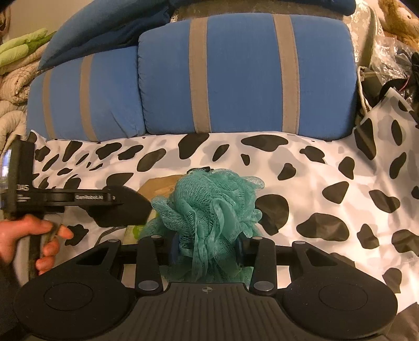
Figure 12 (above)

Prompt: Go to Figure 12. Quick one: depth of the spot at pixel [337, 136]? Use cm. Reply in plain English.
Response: The spot at pixel [337, 136] appears at a camera distance of 41.6 cm.

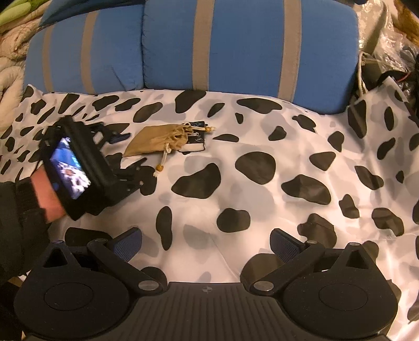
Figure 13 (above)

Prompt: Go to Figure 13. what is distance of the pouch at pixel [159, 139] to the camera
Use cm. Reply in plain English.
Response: The pouch at pixel [159, 139] has a depth from the camera of 34.4 cm.

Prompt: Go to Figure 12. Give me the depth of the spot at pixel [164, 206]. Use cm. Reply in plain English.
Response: From where the picture was taken, the spot at pixel [164, 206] is about 12.8 cm away.

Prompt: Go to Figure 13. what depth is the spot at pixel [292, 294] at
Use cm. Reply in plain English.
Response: The z-distance from the camera to the spot at pixel [292, 294] is 4.9 cm.

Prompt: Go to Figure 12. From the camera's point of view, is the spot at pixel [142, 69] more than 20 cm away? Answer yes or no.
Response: yes

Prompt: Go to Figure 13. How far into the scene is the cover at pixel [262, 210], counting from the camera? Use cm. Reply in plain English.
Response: Relative to the camera, the cover at pixel [262, 210] sits at a depth of 27.0 cm.

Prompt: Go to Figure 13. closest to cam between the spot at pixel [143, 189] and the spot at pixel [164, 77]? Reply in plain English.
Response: Depth-wise, of the spot at pixel [143, 189] and the spot at pixel [164, 77], the nearer is the spot at pixel [143, 189].

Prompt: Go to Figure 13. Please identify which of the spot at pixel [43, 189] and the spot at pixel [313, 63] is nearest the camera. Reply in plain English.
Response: Depth-wise, of the spot at pixel [43, 189] and the spot at pixel [313, 63], the nearer is the spot at pixel [43, 189].

